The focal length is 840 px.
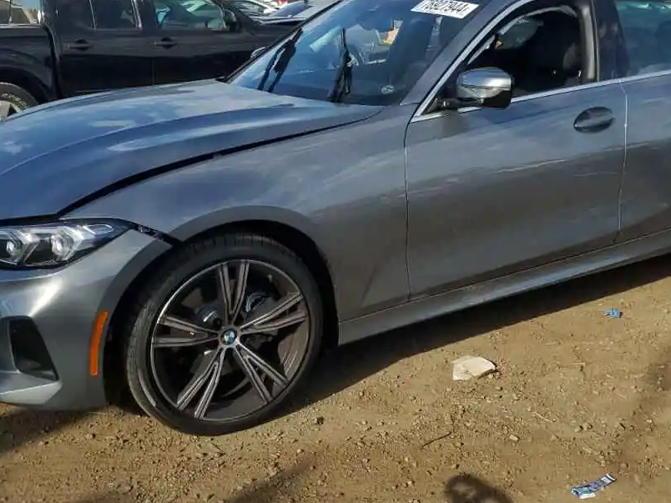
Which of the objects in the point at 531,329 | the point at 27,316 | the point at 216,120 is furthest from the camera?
the point at 531,329

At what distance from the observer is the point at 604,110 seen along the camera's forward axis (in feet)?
13.0

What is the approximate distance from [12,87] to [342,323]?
5.82 m

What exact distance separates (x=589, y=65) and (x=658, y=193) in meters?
0.77

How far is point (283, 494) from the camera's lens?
2953 millimetres

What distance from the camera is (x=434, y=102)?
3.55 m

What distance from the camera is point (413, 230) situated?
3.49 meters

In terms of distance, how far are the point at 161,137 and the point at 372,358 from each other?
4.70 ft

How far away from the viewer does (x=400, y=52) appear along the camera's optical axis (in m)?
3.85

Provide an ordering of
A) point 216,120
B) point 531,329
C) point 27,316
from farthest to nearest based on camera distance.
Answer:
point 531,329
point 216,120
point 27,316

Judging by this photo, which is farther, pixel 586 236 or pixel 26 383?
pixel 586 236

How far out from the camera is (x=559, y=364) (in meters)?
3.84

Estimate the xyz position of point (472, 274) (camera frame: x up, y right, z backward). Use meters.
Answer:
(-0.10, 0.61, -3.74)

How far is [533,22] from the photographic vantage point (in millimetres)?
3944

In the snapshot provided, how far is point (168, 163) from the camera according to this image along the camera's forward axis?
10.3 feet

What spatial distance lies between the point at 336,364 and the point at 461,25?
1.66 m

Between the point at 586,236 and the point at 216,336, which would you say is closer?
the point at 216,336

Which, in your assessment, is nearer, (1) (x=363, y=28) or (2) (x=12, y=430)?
(2) (x=12, y=430)

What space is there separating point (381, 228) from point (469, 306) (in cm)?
66

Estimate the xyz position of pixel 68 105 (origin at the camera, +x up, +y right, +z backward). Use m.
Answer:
(0.71, -1.30, -4.10)

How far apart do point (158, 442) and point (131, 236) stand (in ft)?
2.83

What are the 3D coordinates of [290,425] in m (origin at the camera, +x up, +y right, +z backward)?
(-0.69, -0.18, -3.40)

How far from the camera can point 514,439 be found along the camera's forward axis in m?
3.24
